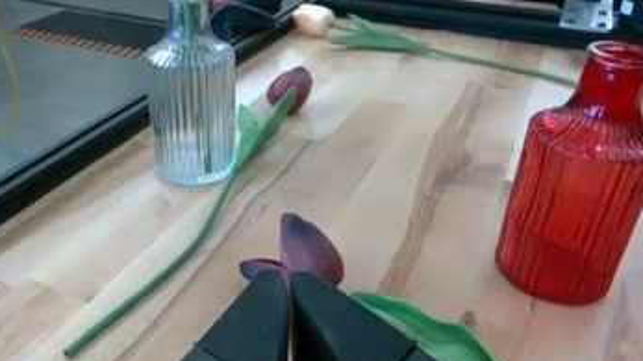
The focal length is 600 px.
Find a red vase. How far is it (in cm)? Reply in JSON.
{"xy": [592, 150], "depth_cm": 27.5}
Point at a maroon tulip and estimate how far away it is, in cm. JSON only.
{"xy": [295, 80], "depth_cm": 50.4}
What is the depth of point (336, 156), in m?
0.451
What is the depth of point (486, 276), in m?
0.331
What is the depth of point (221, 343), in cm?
7.5
